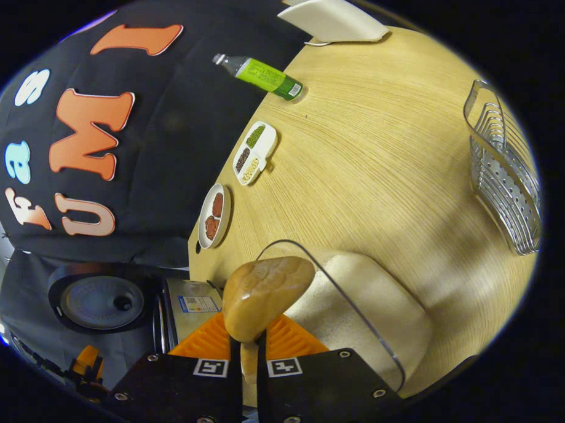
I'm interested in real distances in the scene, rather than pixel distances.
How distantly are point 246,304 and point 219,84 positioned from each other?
65.2 centimetres

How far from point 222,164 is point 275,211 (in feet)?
1.461

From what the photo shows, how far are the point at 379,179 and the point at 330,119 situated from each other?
0.160 meters

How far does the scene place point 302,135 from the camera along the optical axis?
0.347m

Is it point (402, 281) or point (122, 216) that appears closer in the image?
point (402, 281)

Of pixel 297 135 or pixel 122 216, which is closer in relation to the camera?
pixel 297 135

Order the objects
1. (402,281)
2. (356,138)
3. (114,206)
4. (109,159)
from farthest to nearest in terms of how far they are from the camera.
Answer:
(114,206) → (109,159) → (356,138) → (402,281)

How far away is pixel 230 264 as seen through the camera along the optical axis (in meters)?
0.458

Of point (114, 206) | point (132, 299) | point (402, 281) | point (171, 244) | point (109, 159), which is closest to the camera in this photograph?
point (402, 281)

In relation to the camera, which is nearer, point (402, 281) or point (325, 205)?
point (402, 281)

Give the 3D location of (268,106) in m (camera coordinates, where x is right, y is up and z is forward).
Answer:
(-0.026, 0.347, 0.498)

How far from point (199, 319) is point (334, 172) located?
1.045 feet

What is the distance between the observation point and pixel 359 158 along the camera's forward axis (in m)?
0.239

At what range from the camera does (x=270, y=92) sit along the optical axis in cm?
34.5

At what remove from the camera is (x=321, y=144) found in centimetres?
30.3

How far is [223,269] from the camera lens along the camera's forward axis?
1.583 feet

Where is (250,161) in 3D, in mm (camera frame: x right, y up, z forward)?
(-75, 139, 464)

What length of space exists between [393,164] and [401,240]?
0.095 metres

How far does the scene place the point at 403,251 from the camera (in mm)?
168

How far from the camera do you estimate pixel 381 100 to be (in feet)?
0.696

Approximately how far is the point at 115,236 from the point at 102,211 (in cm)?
19.2

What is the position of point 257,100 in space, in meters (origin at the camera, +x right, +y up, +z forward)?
(-0.064, 0.423, 0.559)

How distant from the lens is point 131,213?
656 mm
